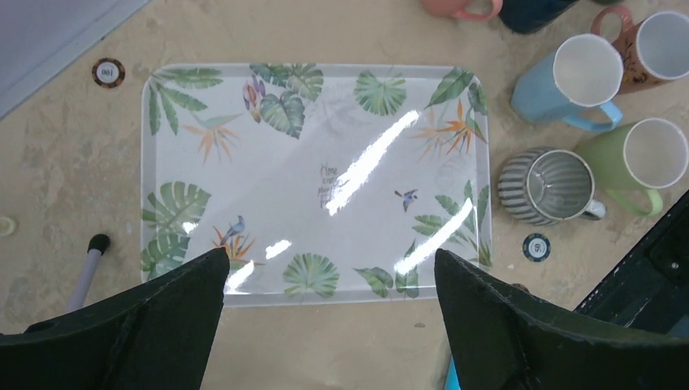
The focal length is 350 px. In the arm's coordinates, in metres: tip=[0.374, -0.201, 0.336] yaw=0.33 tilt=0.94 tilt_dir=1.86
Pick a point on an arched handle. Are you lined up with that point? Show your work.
Arched handle: pixel (477, 16)
Spot straight below the gripper: (328, 239)
Offset right in the image ≈ 0.185 m
Offset up in the image ≈ 0.282 m
Image right, in the arm's axes = (cos(yaw), sin(yaw)) = (cos(0.33), sin(0.33)) = (0.946, 0.324)
Image up, in the arm's axes = (-sin(yaw), cos(yaw)) = (-0.324, 0.946)
Move = offset right × image right + offset up × image up = 0.185 × (0.946, 0.324) + 0.282 × (-0.324, 0.946) = (0.084, 0.327) m
Goal = tip + move = (0.374, -0.201) + (0.084, 0.327) = (0.458, 0.126) m
Distance to move = √(0.084² + 0.327²) = 0.338 m
Lined up (within 0.02 m)? 0.338 ≥ 0.02, so no
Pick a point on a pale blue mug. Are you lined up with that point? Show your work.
Pale blue mug: pixel (570, 84)
Spot straight below the gripper: (328, 239)
Offset right in the image ≈ 0.289 m
Offset up in the image ≈ 0.186 m
Image right, in the arm's axes = (cos(yaw), sin(yaw)) = (cos(0.33), sin(0.33)) = (0.946, 0.324)
Image up, in the arm's axes = (-sin(yaw), cos(yaw)) = (-0.324, 0.946)
Move = offset right × image right + offset up × image up = 0.289 × (0.946, 0.324) + 0.186 × (-0.324, 0.946) = (0.213, 0.270) m
Goal = tip + move = (0.374, -0.201) + (0.213, 0.270) = (0.587, 0.069) m
Distance to move = √(0.213² + 0.270²) = 0.344 m
Lined up (within 0.02 m)? 0.344 ≥ 0.02, so no
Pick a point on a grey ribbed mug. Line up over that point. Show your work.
Grey ribbed mug: pixel (546, 184)
Spot straight below the gripper: (328, 239)
Offset right in the image ≈ 0.301 m
Offset up in the image ≈ 0.076 m
Image right, in the arm's axes = (cos(yaw), sin(yaw)) = (cos(0.33), sin(0.33)) = (0.946, 0.324)
Image up, in the arm's axes = (-sin(yaw), cos(yaw)) = (-0.324, 0.946)
Move = offset right × image right + offset up × image up = 0.301 × (0.946, 0.324) + 0.076 × (-0.324, 0.946) = (0.260, 0.169) m
Goal = tip + move = (0.374, -0.201) + (0.260, 0.169) = (0.634, -0.032) m
Distance to move = √(0.260² + 0.169²) = 0.310 m
Lined up before the move (within 0.02 m)? 0.310 ≥ 0.02, so no
